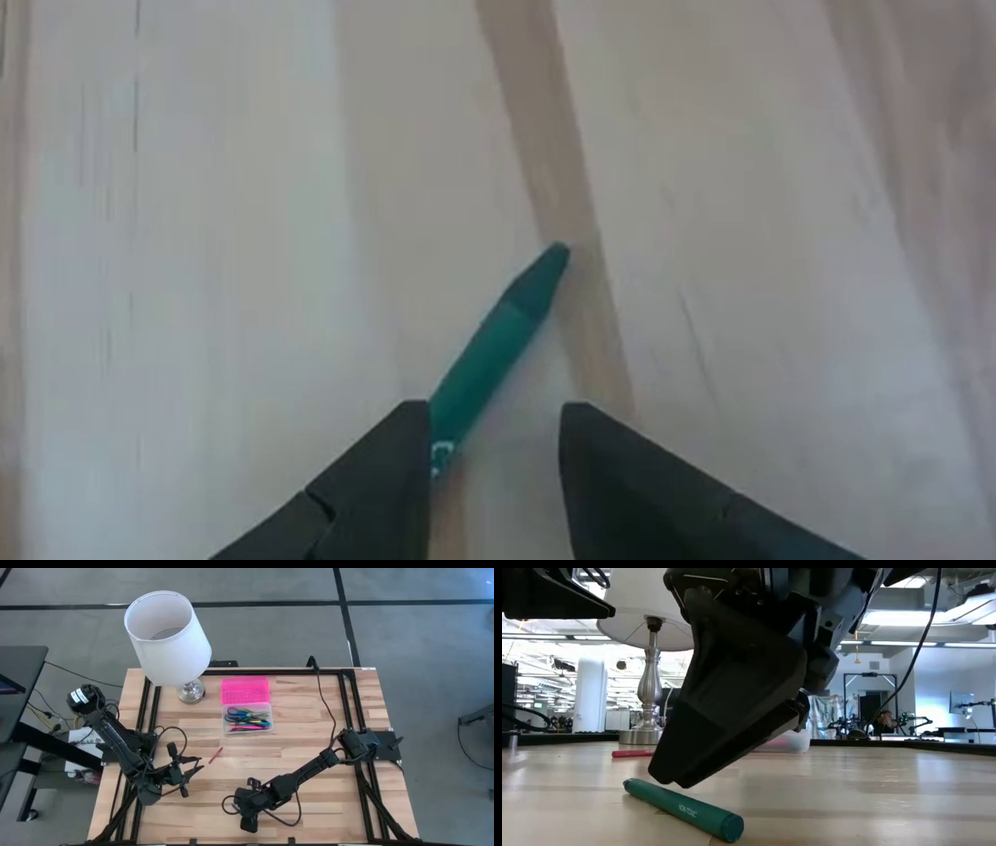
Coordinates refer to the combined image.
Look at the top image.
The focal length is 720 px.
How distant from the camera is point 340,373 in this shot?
0.124m

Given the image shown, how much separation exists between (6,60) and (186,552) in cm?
12.5

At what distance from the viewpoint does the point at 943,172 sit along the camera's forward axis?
11.5cm

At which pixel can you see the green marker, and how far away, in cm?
(491,356), 11.5 cm

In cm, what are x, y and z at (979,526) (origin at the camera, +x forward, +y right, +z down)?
(10.2, 6.5, 3.3)

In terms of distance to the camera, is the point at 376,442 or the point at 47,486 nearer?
the point at 376,442

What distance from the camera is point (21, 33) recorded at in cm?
16.2

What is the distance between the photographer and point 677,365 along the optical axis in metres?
0.114

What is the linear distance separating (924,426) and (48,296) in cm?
15.8

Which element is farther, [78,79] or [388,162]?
[78,79]

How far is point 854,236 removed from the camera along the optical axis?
11.5 centimetres

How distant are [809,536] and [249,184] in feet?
0.371

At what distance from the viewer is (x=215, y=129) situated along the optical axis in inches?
5.65

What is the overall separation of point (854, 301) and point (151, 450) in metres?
0.122

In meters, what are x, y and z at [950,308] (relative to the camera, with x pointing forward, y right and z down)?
(0.110, 0.065, 0.004)

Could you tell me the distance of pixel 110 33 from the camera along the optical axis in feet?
0.511

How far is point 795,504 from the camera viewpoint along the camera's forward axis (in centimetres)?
10.6
